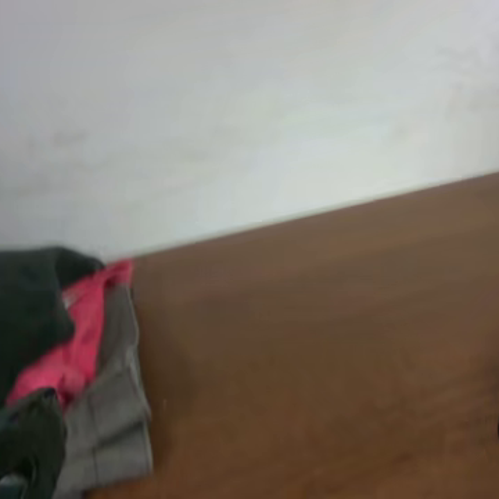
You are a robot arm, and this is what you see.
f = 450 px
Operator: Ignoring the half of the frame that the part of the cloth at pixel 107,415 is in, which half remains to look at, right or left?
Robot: right
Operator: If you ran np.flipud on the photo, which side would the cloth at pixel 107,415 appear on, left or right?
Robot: left
